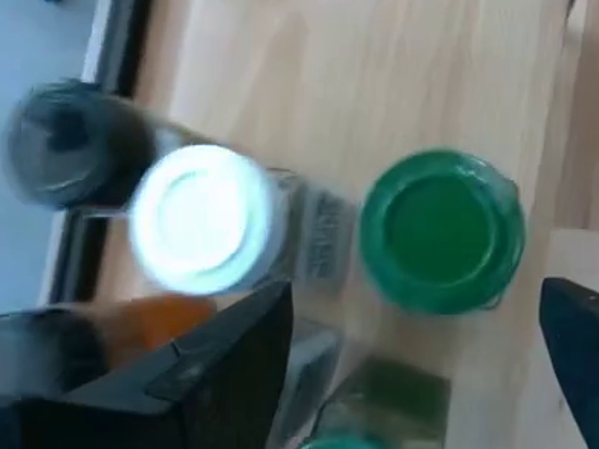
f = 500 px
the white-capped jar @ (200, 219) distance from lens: 144 millimeters
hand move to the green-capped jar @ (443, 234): 10 millimeters right, 6 millimeters up, 24 millimeters forward
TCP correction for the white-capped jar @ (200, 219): 59 millimeters left, 5 millimeters up
